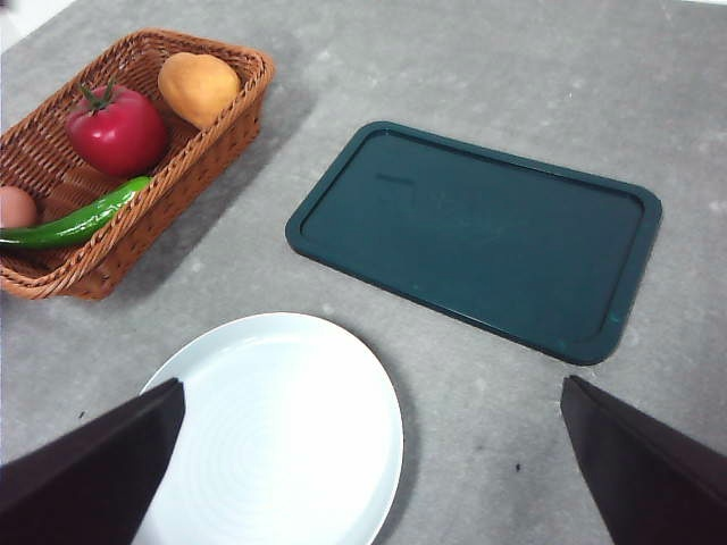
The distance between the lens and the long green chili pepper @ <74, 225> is 41.9 cm.
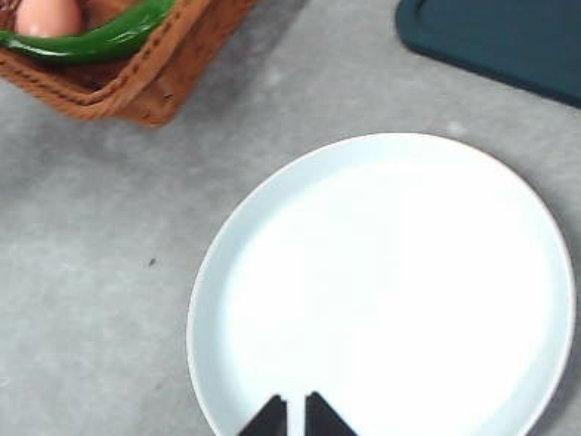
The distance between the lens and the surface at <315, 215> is 35.9 cm.
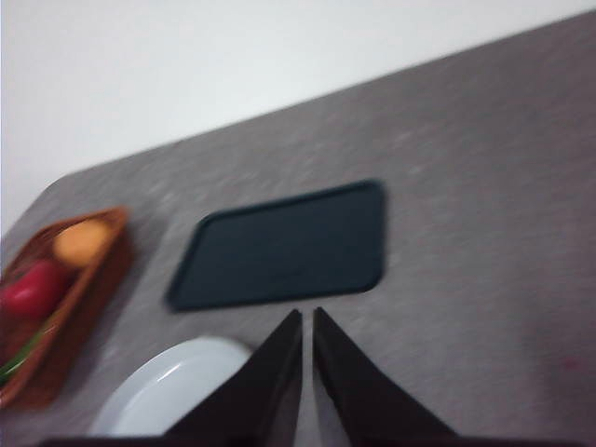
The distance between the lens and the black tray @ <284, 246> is 48.6 cm.
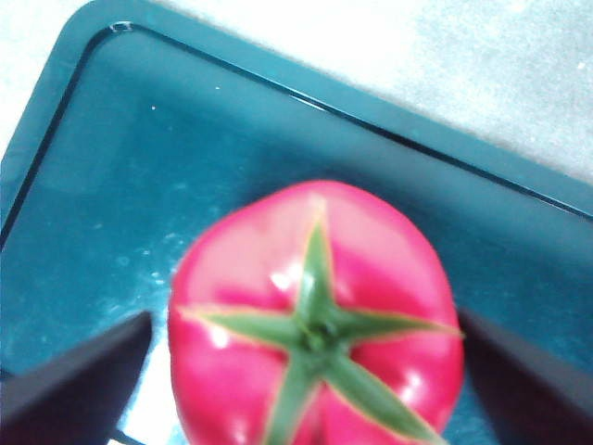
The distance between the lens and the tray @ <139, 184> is 15.7 cm.
